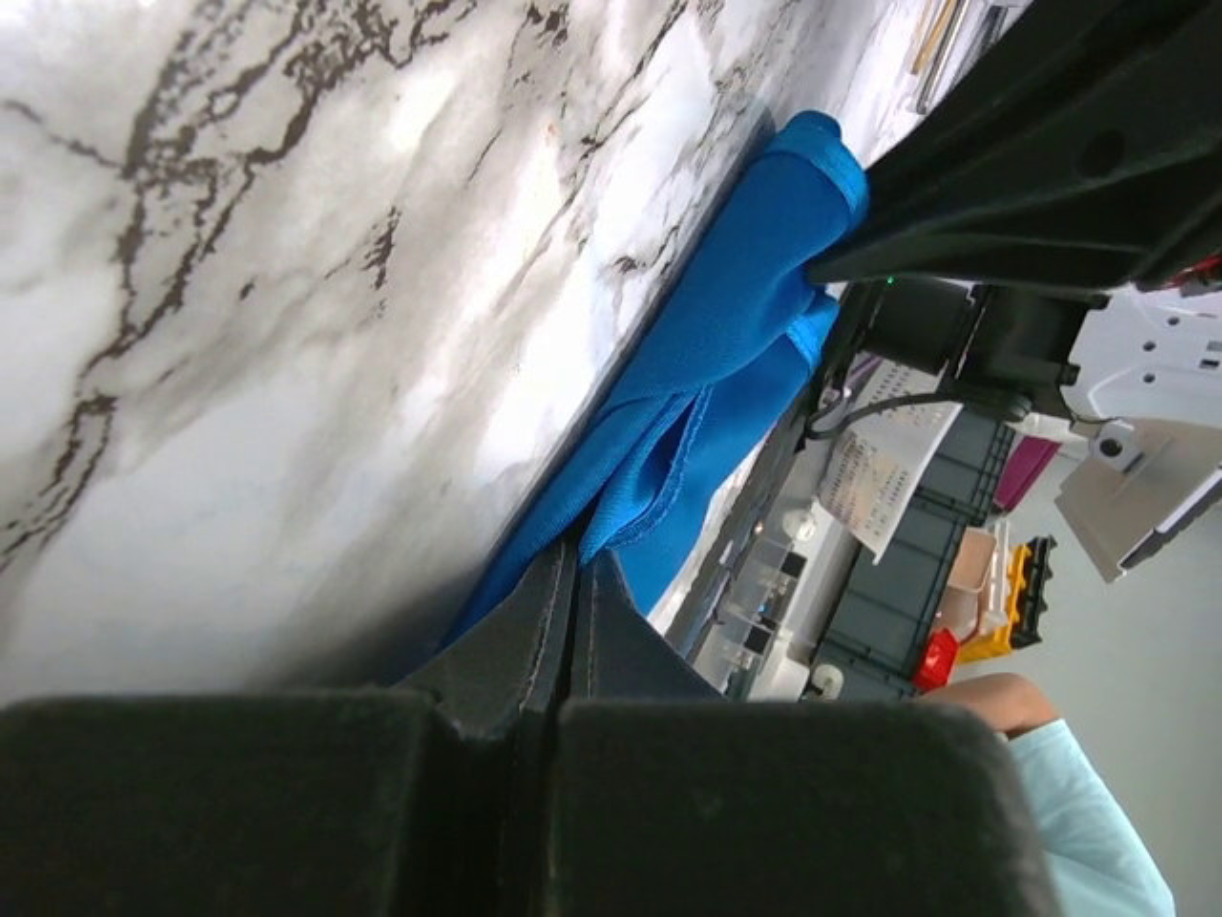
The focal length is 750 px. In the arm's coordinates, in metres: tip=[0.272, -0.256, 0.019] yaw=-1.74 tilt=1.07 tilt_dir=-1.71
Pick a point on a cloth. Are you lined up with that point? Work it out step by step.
Cloth: pixel (728, 354)
Spot straight below the gripper: (551, 546)
Gap right in the image ≈ 0.043 m
Gap up in the image ≈ 0.026 m
Image right, in the arm's axes = (cos(yaw), sin(yaw)) = (cos(-1.74), sin(-1.74)) = (-0.168, -0.986)
Image up, in the arm's axes = (-sin(yaw), cos(yaw)) = (0.986, -0.168)
Move = gap right * image right + gap up * image up = 0.043 * (-0.168, -0.986) + 0.026 * (0.986, -0.168) = (0.018, -0.047) m
Target = tip + move = (0.272, -0.256) + (0.018, -0.047) = (0.290, -0.303) m
Distance to move = sqrt(0.018^2 + (-0.047)^2) = 0.050 m
Lined up (within 0.02 m)? 0.050 >= 0.02, so no
